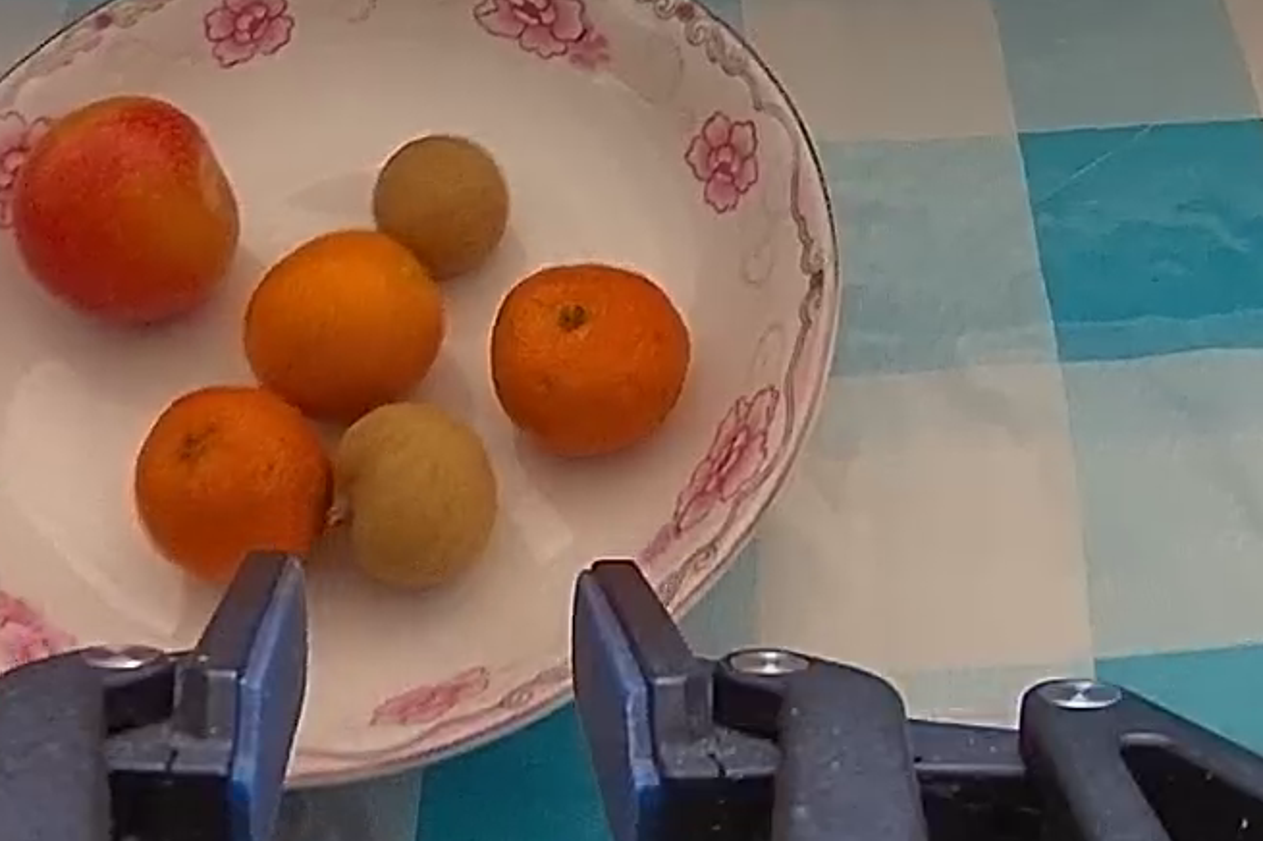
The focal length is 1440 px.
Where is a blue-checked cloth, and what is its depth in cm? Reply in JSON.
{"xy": [1227, 394], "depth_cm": 23.2}
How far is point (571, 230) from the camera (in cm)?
27.5
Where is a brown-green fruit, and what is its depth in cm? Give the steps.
Location: (413, 481)
Endpoints: (395, 403), (440, 583)
Apparent size = sqrt((440 - 395)**2 + (583 - 403)**2) = 186 px
True size ~ 3.0 cm
Distance from the camera = focal length * true size / apparent size = 1440 * 3.0 / 186 = 23.2 cm
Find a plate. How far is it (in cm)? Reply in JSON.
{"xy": [637, 132], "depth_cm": 27.8}
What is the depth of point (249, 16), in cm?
30.7
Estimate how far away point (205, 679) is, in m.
0.105
